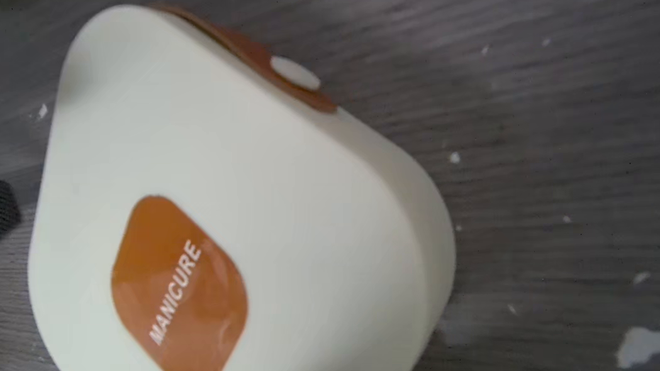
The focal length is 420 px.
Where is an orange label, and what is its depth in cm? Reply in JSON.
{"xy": [177, 282], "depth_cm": 9.3}
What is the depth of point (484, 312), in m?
0.096
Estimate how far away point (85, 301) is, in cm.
11.2
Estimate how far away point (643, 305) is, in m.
0.081
